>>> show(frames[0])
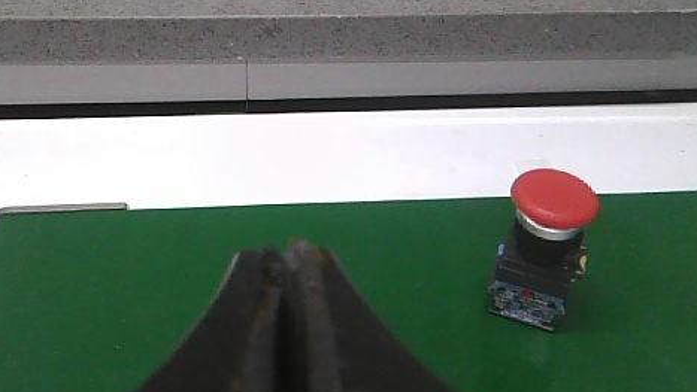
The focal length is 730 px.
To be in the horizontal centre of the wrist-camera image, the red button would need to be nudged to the left.
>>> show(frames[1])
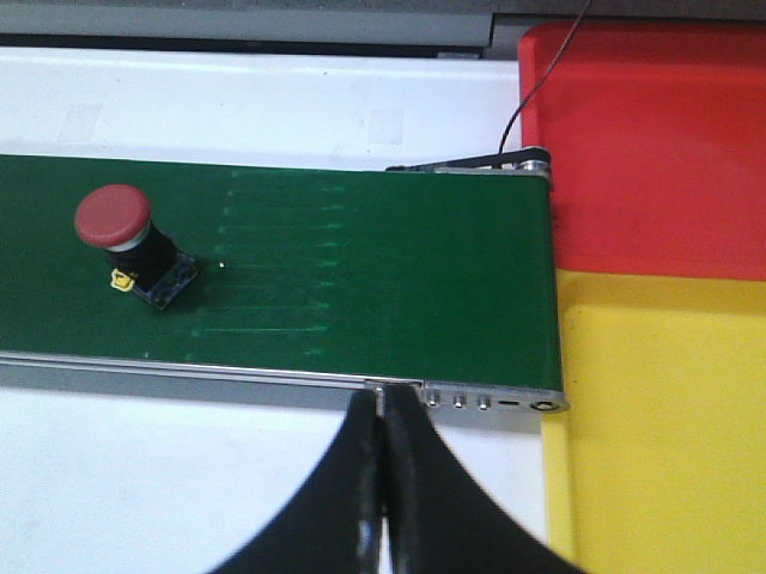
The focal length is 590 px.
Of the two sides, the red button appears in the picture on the left.
